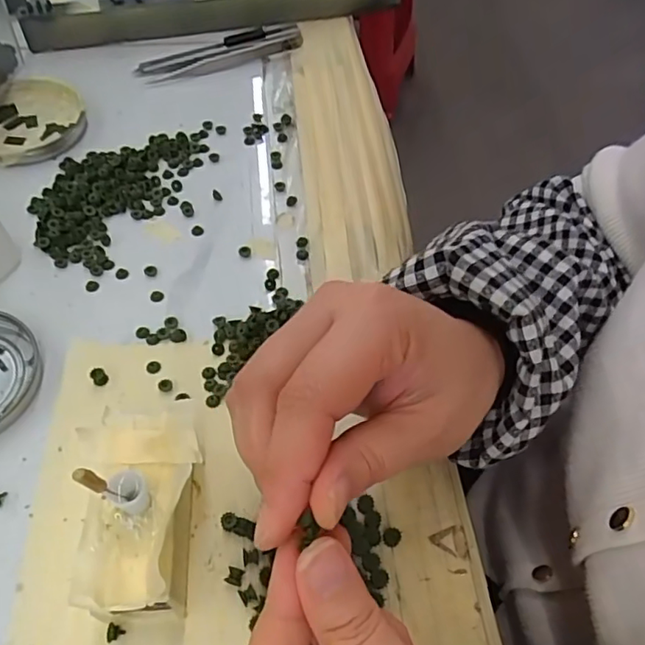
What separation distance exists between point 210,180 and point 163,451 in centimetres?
21.2

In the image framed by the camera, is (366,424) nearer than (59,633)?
Yes

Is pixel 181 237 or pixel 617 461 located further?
pixel 181 237

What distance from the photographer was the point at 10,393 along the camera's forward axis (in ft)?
0.902

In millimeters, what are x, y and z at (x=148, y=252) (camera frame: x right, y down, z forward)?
(-103, -39, 336)

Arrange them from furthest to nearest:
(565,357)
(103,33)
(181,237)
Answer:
(103,33) → (181,237) → (565,357)

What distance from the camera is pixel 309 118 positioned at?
0.412 m

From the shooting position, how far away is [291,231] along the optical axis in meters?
0.351

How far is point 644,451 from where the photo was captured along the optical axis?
8.48 inches

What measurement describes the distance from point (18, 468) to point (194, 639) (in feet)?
0.385

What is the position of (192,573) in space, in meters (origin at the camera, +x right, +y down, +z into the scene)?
(-0.056, 0.109, 0.225)

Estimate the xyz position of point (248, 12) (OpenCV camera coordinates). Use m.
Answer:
(-0.058, -0.238, 0.477)

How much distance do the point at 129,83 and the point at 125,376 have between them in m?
0.258

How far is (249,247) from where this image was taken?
1.119 ft

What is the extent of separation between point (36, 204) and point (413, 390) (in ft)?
0.937

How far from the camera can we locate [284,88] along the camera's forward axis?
44.1 centimetres

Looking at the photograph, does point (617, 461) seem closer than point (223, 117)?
Yes

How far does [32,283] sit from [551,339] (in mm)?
276

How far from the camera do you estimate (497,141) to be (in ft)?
6.384

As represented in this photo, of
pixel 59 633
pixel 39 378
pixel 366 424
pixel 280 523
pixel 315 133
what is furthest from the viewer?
pixel 315 133

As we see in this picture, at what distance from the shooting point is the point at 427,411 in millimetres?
184

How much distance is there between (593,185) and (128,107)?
0.326 meters

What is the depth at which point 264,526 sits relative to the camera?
0.151 metres
